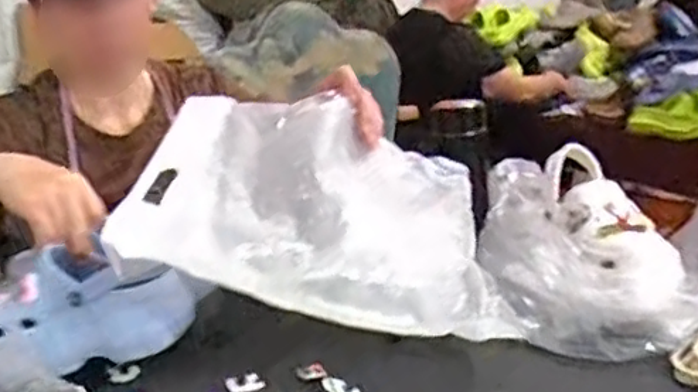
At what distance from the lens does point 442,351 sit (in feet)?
2.60

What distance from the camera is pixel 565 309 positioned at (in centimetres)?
78.8

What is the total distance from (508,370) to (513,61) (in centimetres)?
212.2

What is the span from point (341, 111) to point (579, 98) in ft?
5.61

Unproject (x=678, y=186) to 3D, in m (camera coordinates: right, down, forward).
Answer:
(0.910, -0.027, 2.286)

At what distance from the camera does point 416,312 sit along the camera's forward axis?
711 mm

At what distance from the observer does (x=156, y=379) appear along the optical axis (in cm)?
82.0

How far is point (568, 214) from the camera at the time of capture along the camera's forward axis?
86.1 centimetres

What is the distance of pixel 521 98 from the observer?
8.264ft

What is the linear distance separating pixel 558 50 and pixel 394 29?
0.58m

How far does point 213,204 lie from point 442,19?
6.039 ft

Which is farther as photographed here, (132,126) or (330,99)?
(132,126)

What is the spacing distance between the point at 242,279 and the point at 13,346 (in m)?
0.25

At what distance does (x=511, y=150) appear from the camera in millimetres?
2620

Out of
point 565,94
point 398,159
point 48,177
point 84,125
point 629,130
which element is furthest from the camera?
point 565,94

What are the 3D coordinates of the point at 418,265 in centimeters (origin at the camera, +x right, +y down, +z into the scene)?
(6.4, 6.5, 76.1)

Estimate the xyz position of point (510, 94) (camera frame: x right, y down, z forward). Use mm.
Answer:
(495, -313, 2524)

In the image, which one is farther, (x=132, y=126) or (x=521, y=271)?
(x=132, y=126)

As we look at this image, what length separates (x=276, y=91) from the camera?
159.6 centimetres

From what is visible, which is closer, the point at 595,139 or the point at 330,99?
the point at 330,99

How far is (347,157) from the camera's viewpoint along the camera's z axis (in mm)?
839

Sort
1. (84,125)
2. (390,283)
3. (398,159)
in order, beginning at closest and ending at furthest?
(390,283), (398,159), (84,125)

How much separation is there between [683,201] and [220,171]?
1855 millimetres
